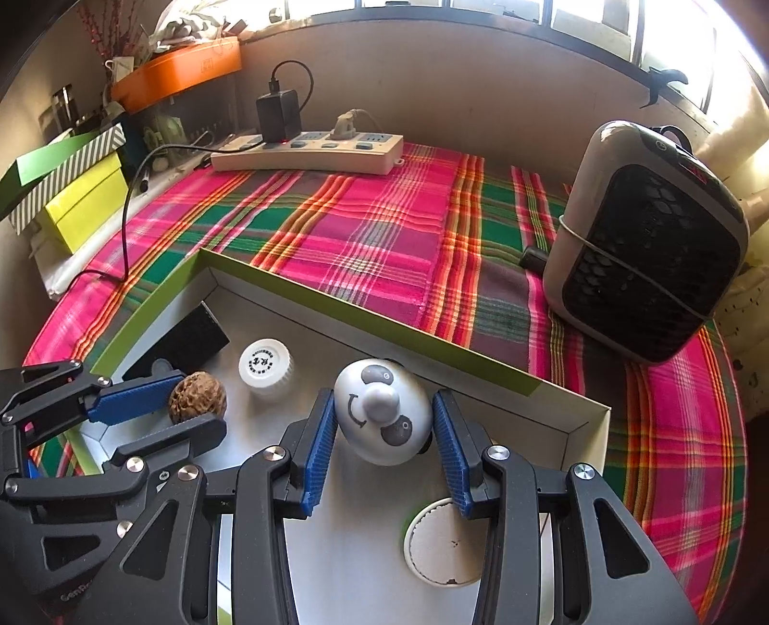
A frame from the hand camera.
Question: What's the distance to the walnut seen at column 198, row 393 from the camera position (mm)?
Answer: About 110 millimetres from the camera.

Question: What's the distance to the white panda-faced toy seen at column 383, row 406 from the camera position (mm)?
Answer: About 102 millimetres from the camera.

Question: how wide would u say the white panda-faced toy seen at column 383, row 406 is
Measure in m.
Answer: 0.036 metres, roughly.

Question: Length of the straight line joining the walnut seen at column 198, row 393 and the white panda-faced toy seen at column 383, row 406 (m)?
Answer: Approximately 0.081 metres.

